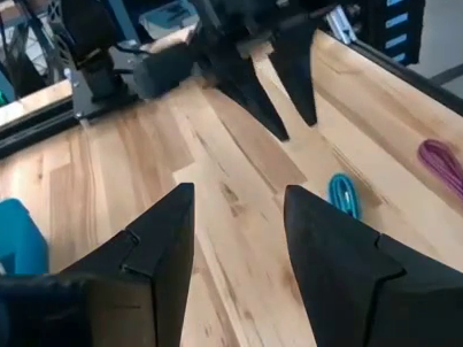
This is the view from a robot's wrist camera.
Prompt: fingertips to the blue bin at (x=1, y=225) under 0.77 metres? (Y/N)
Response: Y

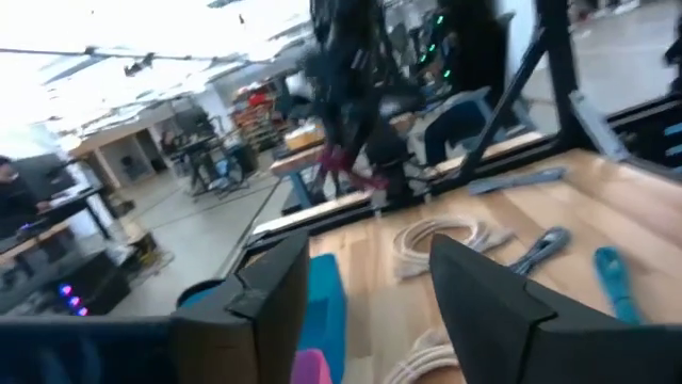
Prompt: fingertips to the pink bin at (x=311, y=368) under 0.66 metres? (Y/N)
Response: Y

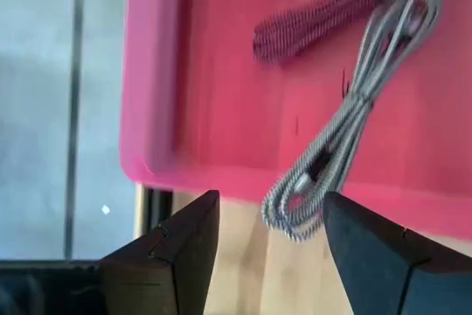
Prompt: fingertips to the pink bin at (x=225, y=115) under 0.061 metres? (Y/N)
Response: N

